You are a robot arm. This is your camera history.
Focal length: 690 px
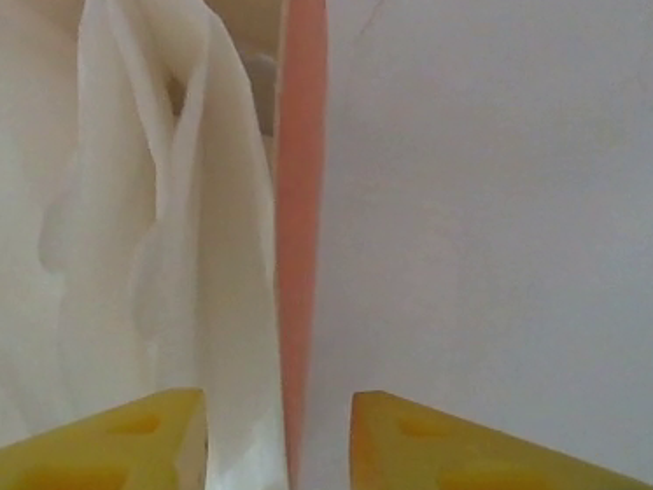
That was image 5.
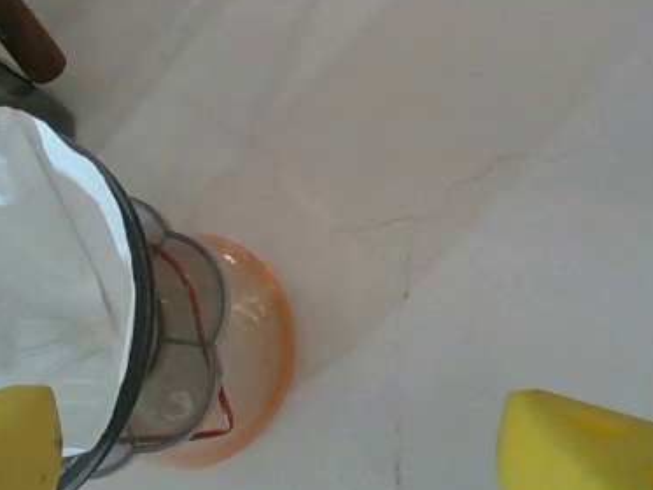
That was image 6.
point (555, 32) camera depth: 325 mm
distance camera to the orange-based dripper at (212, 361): 235 mm
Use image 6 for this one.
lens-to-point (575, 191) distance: 310 mm
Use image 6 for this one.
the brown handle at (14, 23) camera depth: 317 mm
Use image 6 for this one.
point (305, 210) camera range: 332 mm
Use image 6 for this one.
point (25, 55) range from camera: 326 mm
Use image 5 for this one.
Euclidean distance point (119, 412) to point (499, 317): 150 mm
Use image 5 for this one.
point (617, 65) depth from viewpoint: 222 mm
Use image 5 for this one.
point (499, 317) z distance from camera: 212 mm
